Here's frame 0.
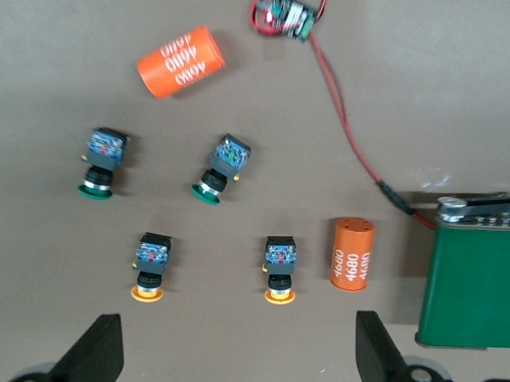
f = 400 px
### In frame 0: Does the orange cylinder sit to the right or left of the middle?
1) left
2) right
2) right

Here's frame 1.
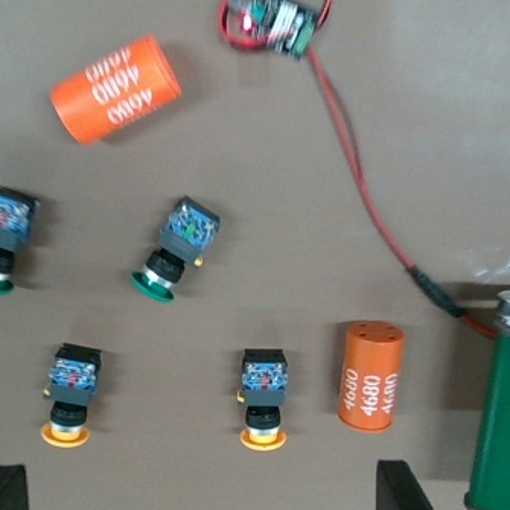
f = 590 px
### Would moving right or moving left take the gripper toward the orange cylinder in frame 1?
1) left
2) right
2) right

